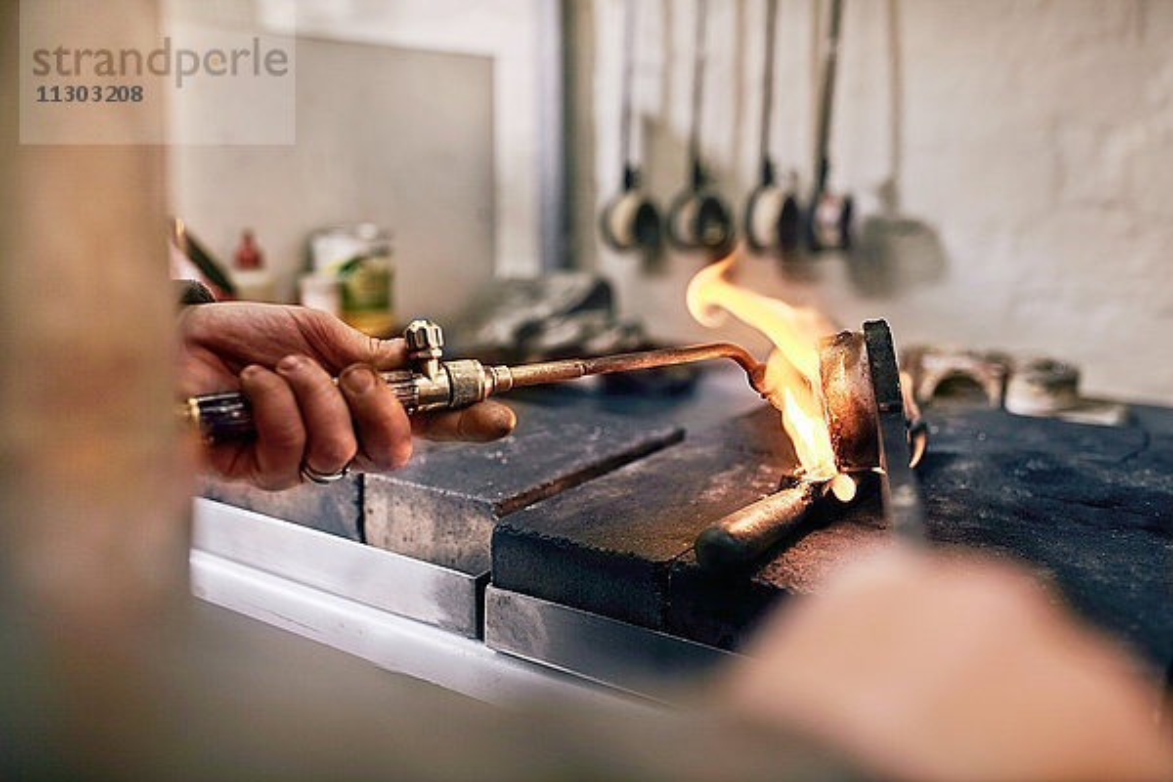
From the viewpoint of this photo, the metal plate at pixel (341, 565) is 0.833 m away.
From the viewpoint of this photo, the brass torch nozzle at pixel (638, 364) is 0.762 m away.
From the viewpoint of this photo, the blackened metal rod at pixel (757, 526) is 0.695 m away.
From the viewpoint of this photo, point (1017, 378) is 1.216 m away.
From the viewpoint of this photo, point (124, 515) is 0.494 m away.
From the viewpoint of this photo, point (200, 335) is 0.786 m away.
